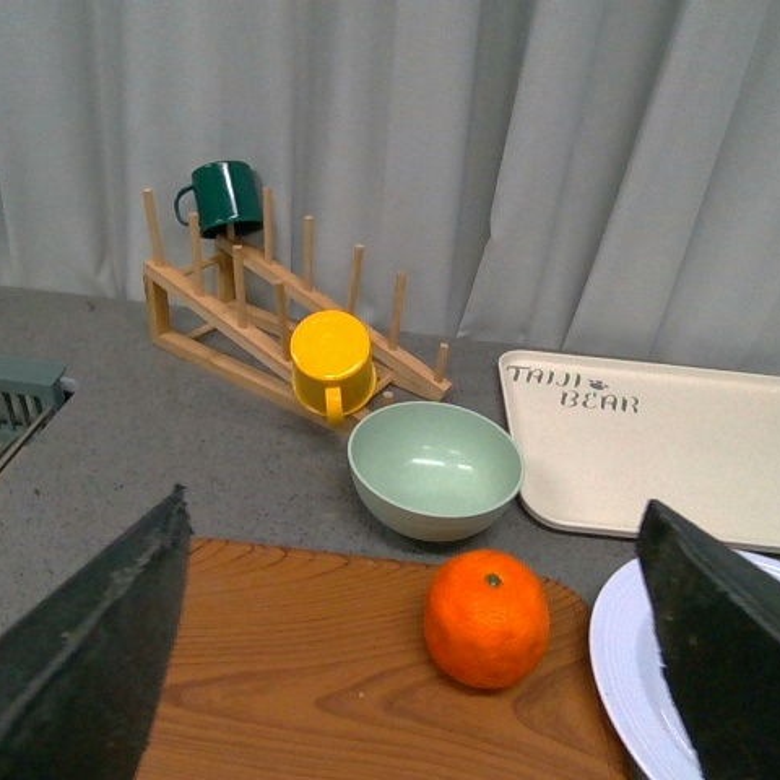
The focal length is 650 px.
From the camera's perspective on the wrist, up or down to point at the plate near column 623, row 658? down
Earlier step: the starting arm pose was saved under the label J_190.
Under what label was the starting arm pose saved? The starting arm pose was saved under the label J_190.
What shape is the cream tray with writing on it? It is a rectangle with rounded corners.
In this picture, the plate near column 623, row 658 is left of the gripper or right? right
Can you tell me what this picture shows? Two dark gripper fingers reach over a grey surface with an orange fruit on a wooden board, a pale green bowl, a cream tray, a white plate, and a wooden rack holding a green mug and a yellow mug.
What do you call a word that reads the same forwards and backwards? A palindrome.
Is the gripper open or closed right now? It is open.
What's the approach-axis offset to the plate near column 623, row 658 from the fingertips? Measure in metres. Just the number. 0.19
